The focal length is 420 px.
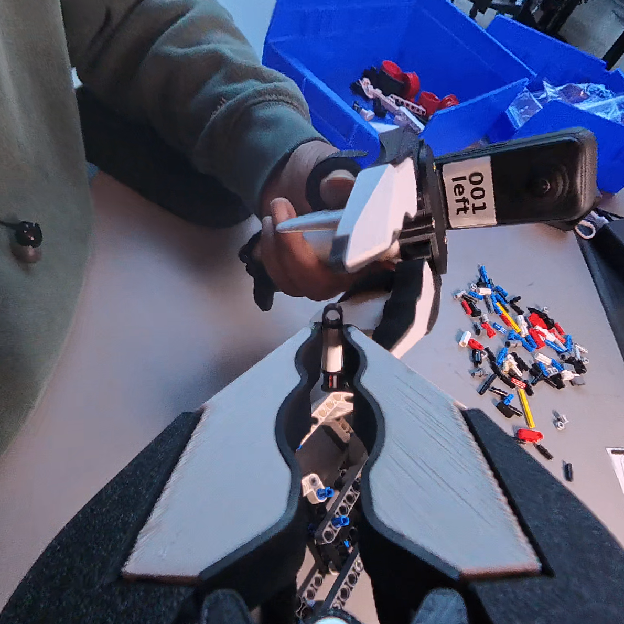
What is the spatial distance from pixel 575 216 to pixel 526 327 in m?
0.23

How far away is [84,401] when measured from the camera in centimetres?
26.6

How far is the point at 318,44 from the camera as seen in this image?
0.56 m

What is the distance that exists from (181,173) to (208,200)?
3.1cm

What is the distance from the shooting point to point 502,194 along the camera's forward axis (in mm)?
249

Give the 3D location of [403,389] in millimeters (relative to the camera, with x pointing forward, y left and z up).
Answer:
(101, -23, -20)

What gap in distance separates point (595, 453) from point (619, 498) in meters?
0.04

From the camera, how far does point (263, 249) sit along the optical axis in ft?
0.88

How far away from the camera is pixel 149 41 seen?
1.148ft

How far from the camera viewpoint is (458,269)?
1.545 ft

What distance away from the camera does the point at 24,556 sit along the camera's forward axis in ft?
0.69

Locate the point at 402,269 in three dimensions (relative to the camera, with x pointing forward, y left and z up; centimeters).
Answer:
(22.0, -4.7, 2.0)

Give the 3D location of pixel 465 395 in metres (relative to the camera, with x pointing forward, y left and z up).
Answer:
(0.367, -0.139, -0.078)

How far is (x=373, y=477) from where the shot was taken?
7.5cm

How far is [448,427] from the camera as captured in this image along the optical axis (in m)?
0.09
